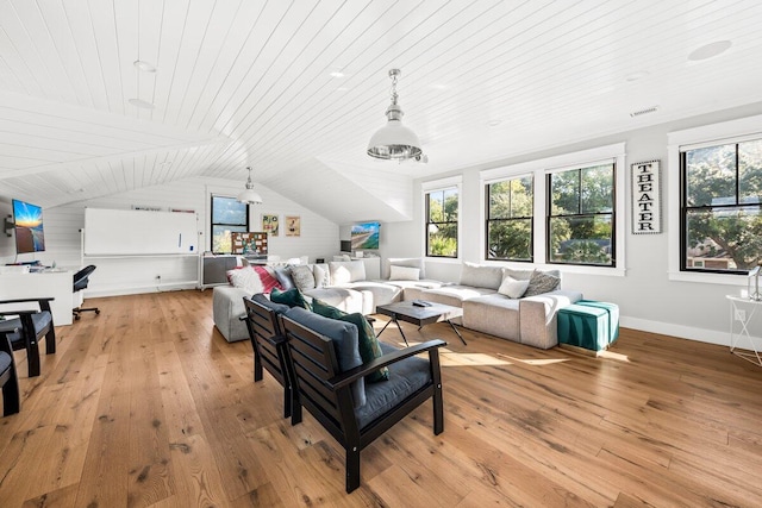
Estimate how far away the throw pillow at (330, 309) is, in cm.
202.3
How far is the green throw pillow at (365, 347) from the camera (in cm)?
176.0
